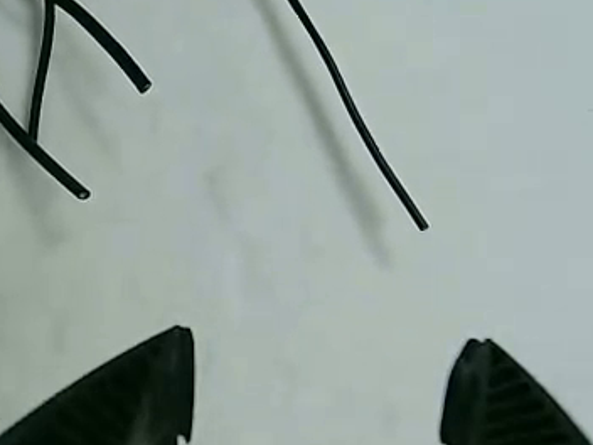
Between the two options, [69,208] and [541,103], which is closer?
[69,208]

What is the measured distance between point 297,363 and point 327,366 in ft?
0.037

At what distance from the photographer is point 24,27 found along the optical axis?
0.929 ft

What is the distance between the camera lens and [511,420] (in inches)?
4.19

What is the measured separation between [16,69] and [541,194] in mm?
212

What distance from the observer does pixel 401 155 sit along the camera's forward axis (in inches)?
12.19

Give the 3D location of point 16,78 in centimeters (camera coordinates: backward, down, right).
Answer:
(-27.8, -5.4, -10.5)

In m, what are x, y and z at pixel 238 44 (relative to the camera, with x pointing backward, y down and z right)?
(-0.304, -0.071, -0.023)

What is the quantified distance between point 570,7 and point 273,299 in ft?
0.613

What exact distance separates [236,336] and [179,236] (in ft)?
0.137

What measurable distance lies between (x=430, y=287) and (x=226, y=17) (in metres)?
0.133

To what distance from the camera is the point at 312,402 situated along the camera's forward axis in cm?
27.6

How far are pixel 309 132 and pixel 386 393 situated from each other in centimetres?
10.3

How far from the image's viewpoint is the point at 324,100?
30.7cm

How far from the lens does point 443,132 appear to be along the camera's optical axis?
317 mm

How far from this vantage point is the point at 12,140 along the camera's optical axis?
0.890ft

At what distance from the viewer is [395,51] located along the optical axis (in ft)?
1.053

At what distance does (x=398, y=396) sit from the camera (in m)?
0.284

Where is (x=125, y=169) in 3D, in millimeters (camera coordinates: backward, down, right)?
(-280, -20, -63)

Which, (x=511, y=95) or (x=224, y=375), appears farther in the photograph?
(x=511, y=95)
